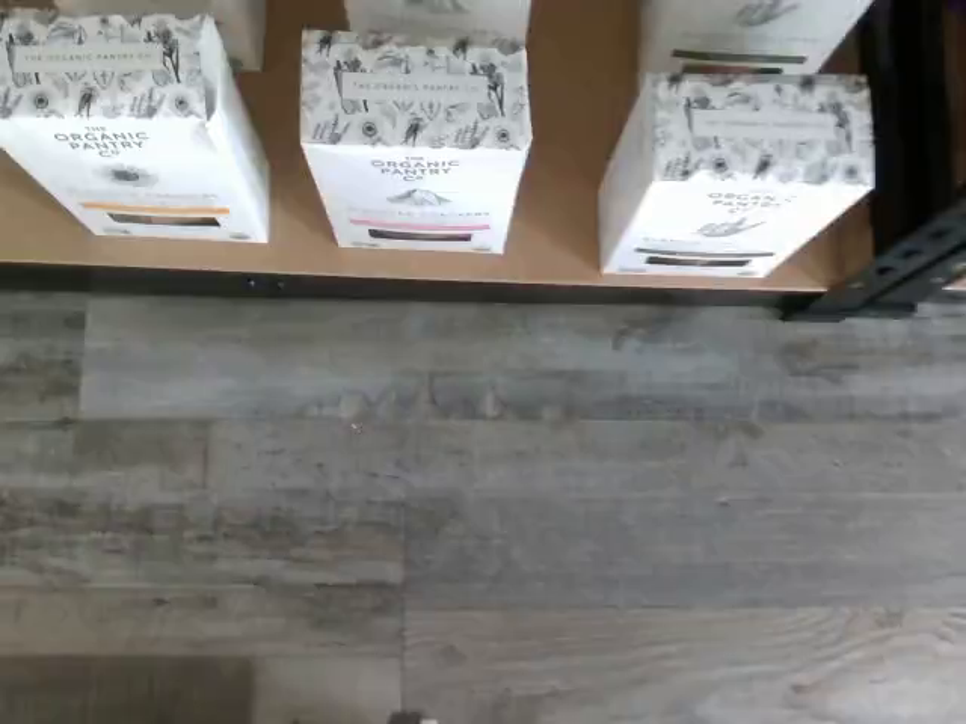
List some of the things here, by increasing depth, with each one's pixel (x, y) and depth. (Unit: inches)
- white patterned box: [138, 127], 19.0 in
- white patterned box: [406, 145], 19.1 in
- white patterned box: [708, 175], 19.2 in
- white patterned box: [791, 36], 24.0 in

